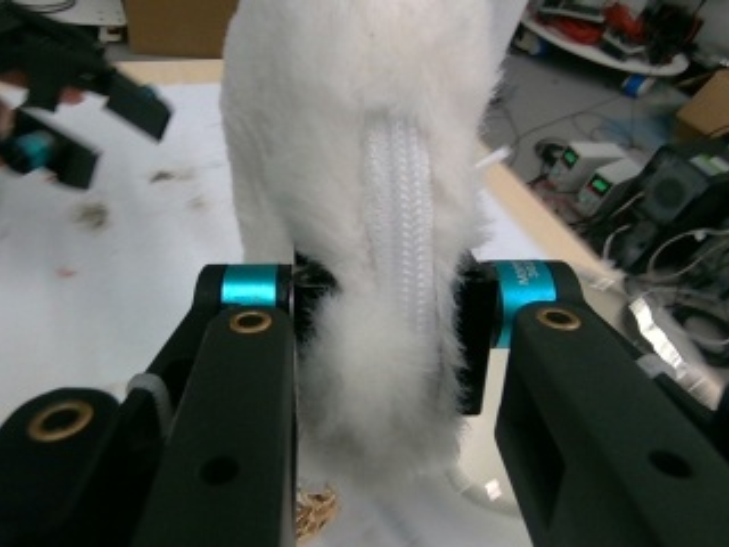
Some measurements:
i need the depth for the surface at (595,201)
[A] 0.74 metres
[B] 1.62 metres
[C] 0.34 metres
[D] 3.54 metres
B
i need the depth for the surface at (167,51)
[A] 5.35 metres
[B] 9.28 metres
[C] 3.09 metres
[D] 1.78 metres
D
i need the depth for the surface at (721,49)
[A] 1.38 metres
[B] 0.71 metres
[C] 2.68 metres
C
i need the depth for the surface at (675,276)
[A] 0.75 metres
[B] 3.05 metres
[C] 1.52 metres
C
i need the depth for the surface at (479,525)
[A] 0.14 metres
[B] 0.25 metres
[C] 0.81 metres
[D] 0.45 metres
B
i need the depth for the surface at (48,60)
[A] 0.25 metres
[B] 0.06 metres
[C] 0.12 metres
A
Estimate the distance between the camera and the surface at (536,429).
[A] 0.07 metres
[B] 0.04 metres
A
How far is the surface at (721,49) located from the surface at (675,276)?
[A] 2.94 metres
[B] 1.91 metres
B
